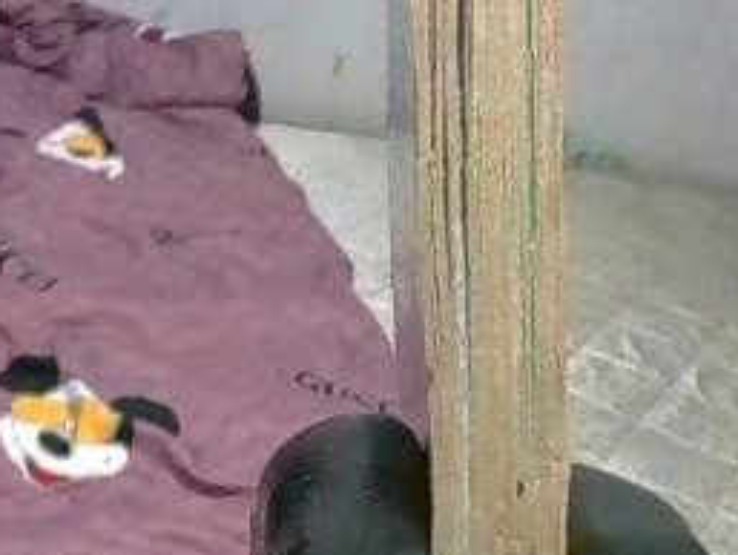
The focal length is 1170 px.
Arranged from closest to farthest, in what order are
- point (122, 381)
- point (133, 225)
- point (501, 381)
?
point (501, 381) → point (122, 381) → point (133, 225)

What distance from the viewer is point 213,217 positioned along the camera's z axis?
109.3cm

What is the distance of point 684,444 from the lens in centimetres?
99.7

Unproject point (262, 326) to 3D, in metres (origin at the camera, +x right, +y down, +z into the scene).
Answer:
(-0.087, 0.041, 0.946)

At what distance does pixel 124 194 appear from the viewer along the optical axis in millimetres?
1084

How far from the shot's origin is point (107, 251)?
99.4 centimetres

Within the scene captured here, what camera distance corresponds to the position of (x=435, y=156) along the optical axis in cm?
8.0

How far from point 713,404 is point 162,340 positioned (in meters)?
0.522

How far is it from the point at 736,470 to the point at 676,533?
0.957 metres

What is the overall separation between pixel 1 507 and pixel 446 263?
65.9 centimetres

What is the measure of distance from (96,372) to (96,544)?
0.622 feet

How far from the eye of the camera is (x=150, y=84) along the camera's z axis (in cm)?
131.7

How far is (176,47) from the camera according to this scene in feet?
4.482

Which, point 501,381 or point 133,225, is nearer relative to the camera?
point 501,381

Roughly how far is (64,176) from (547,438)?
1.044 m

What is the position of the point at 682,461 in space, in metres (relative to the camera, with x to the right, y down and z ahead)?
(0.263, 0.155, 0.964)

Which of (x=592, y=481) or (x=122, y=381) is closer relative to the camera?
(x=592, y=481)

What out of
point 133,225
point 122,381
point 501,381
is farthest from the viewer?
point 133,225

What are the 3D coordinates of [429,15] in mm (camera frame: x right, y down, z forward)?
(4, -18, 84)

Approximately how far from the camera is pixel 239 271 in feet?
3.349

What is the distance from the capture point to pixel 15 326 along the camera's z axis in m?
0.862

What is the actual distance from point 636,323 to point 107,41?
2.167 feet

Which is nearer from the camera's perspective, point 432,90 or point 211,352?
point 432,90
